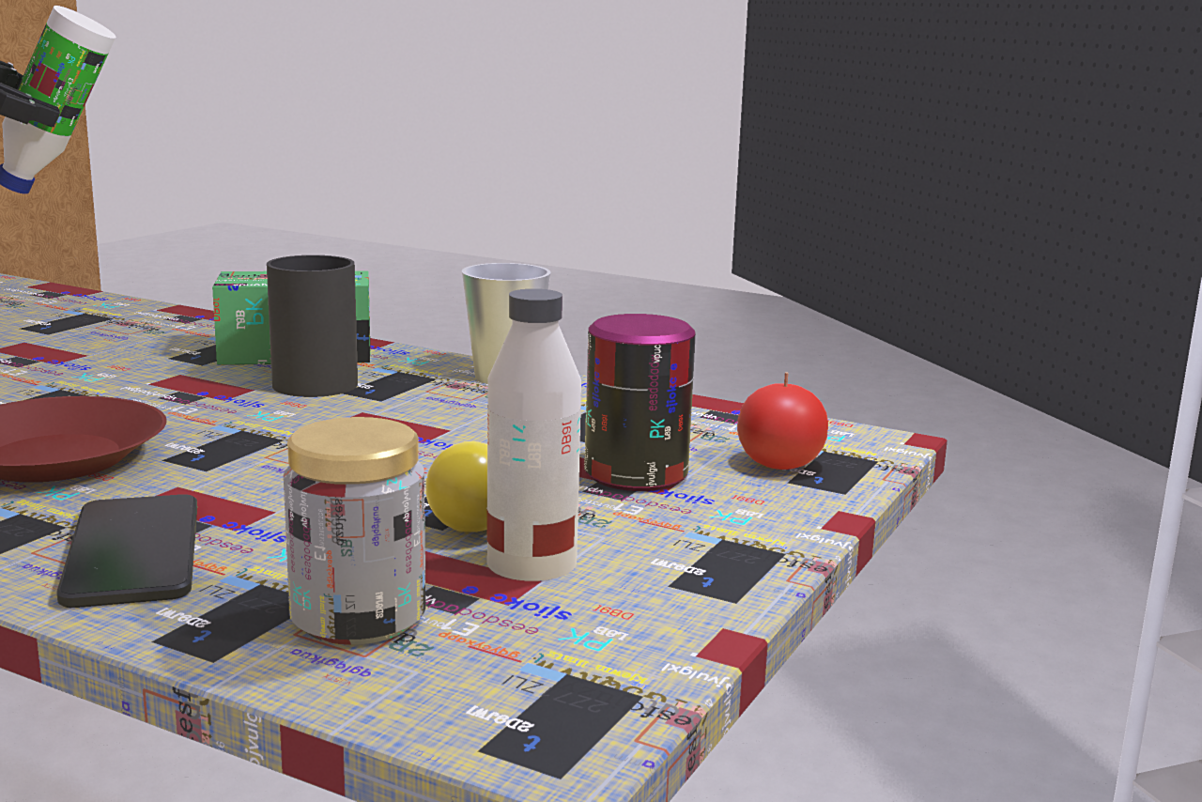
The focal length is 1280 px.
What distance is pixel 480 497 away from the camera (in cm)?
77.8

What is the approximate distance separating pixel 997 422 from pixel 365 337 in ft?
9.967

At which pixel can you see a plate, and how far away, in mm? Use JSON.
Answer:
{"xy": [71, 436], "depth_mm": 948}

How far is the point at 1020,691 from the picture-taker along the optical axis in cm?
231.4

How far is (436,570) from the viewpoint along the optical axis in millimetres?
752

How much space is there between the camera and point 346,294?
1066 mm

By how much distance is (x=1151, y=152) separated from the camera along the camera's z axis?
3473mm

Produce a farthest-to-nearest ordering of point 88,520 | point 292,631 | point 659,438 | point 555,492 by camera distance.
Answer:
point 659,438 > point 88,520 > point 555,492 > point 292,631

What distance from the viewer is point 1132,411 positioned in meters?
3.614

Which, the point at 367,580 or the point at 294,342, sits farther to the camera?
the point at 294,342

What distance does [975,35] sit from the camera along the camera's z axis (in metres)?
4.141

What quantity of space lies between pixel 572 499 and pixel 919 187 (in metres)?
3.997

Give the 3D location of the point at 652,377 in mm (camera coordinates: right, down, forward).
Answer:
(34, -15, 858)

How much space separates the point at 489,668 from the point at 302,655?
0.096m

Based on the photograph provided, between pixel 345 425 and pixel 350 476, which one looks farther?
pixel 345 425

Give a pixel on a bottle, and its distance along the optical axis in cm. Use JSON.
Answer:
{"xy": [58, 85], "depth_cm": 108.8}

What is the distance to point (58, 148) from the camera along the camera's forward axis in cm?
111.9

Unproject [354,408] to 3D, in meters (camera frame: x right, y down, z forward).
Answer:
(-0.201, 0.006, 1.047)

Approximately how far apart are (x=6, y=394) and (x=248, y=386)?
0.192 metres
